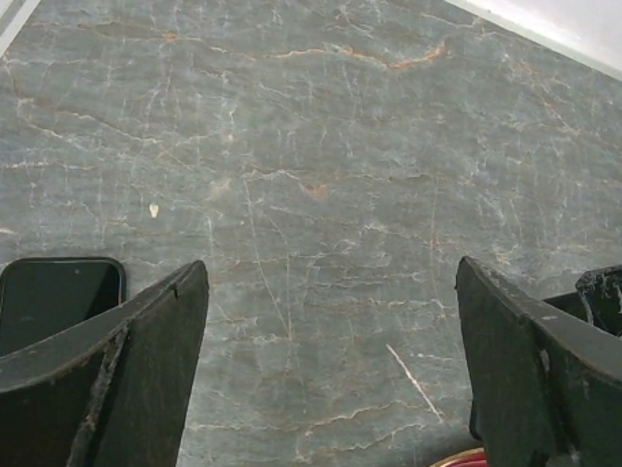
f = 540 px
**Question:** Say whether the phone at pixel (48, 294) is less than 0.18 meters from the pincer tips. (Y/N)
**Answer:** N

